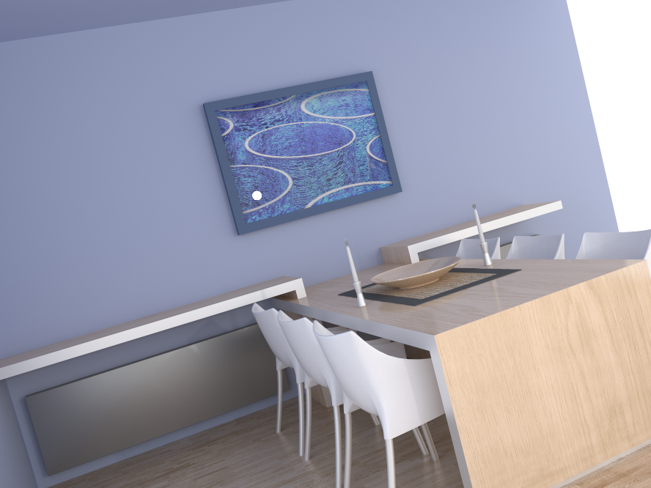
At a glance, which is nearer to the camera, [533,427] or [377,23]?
[533,427]

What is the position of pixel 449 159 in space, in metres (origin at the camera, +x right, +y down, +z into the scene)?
(0.95, -0.65, 4.98)

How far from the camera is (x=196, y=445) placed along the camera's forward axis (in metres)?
4.07

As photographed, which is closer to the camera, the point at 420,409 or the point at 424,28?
the point at 420,409

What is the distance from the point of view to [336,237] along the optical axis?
15.3ft

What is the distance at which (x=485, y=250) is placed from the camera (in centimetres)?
347

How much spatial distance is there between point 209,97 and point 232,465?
2.36 metres

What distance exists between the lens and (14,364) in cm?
356

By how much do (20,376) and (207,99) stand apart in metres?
2.11

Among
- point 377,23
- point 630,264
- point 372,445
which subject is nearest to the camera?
point 630,264

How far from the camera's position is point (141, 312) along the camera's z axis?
13.8ft

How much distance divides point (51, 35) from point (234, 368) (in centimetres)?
241

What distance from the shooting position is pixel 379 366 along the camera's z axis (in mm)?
2391

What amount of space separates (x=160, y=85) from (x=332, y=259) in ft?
5.43

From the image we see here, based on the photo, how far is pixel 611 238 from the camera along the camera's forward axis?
314cm

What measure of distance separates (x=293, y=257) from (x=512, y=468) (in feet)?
8.10

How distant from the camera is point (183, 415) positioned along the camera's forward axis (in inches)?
166

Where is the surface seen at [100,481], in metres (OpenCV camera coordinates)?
(-1.34, 1.41, 3.88)

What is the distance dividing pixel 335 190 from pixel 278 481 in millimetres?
2107

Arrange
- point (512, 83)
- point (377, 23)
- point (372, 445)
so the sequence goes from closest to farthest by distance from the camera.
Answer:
point (372, 445), point (377, 23), point (512, 83)

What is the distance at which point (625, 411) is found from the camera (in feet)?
8.38

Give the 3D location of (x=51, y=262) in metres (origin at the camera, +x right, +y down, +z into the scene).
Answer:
(-1.69, 0.12, 4.05)
